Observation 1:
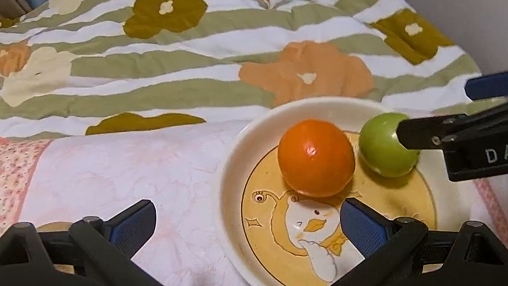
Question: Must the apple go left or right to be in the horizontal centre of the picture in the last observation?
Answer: left

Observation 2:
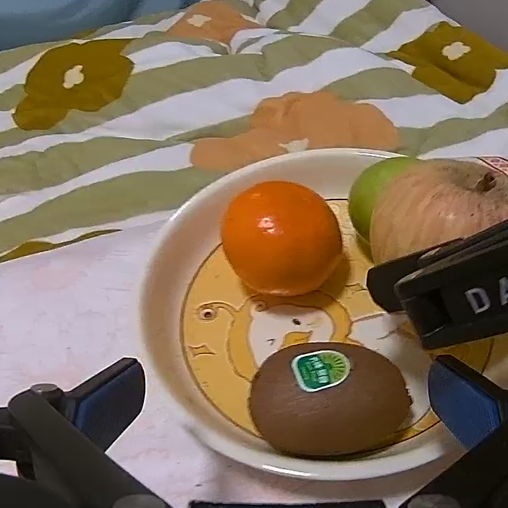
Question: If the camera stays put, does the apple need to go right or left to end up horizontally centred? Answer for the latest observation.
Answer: left

